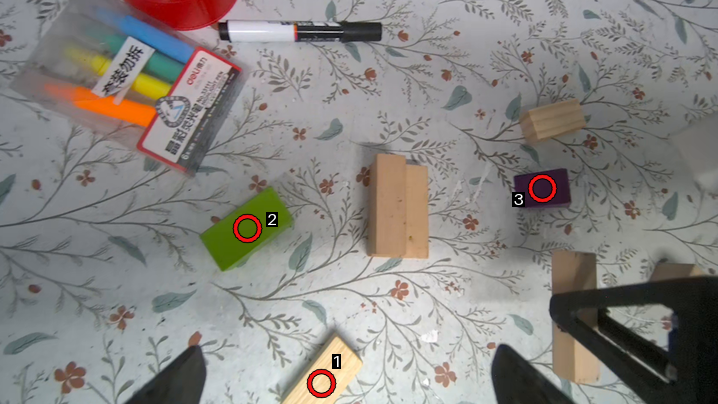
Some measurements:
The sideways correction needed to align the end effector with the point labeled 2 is 2.8 in left.
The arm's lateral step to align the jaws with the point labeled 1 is 0.7 in left.
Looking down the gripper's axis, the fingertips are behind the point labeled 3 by 7.0 in.
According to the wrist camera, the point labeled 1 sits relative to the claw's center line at 4.9 in down.
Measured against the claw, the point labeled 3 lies right.
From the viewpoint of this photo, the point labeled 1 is 8.5 in away.
